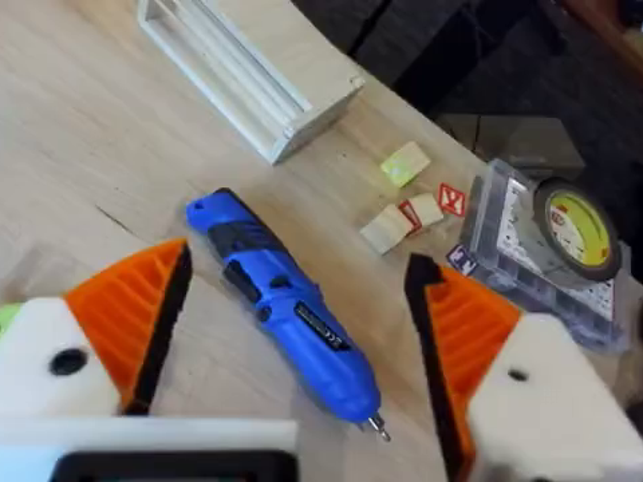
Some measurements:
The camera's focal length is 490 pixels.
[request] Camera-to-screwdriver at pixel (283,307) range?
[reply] The screwdriver at pixel (283,307) lies at roughly 34.9 cm from the camera.
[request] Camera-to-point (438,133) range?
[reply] Point (438,133) lies at roughly 55.7 cm from the camera.
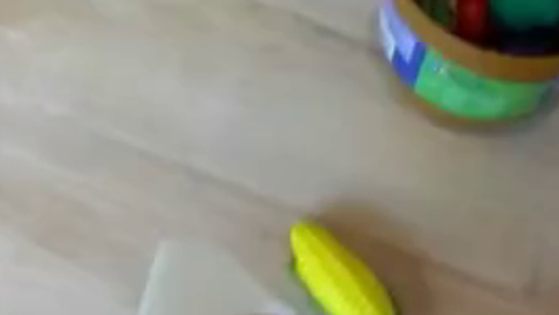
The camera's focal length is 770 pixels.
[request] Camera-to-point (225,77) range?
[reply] Point (225,77) lies at roughly 50.4 cm from the camera.
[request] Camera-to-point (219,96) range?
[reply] Point (219,96) lies at roughly 49.6 cm from the camera.
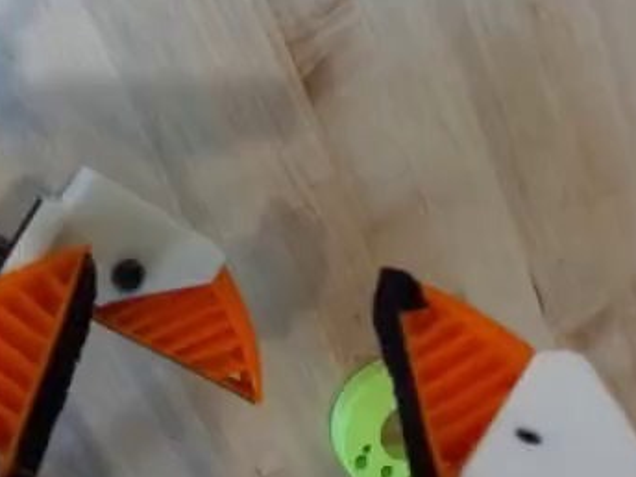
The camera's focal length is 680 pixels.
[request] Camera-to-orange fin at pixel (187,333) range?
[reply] The orange fin at pixel (187,333) lies at roughly 22.3 cm from the camera.
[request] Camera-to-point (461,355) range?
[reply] Point (461,355) lies at roughly 13.6 cm from the camera.
